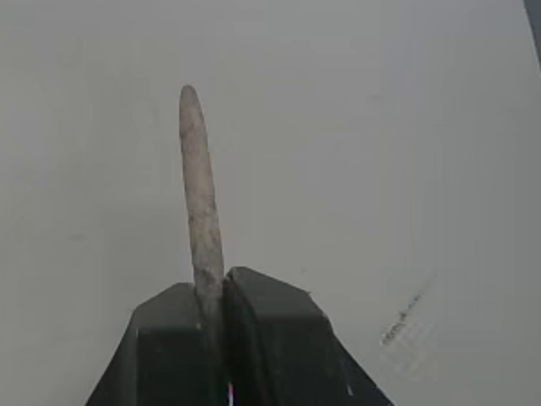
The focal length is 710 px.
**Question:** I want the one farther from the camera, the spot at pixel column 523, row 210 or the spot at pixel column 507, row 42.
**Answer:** The spot at pixel column 507, row 42

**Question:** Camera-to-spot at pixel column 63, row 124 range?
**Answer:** Around 157 mm

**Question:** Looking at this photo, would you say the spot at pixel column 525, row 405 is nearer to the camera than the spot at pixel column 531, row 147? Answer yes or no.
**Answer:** Yes

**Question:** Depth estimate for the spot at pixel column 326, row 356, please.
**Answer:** Around 74 mm

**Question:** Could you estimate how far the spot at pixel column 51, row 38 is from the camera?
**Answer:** Around 169 mm

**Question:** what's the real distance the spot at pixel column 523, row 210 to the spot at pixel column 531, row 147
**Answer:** Around 18 mm

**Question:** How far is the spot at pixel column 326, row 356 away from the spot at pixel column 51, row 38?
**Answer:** Around 125 mm

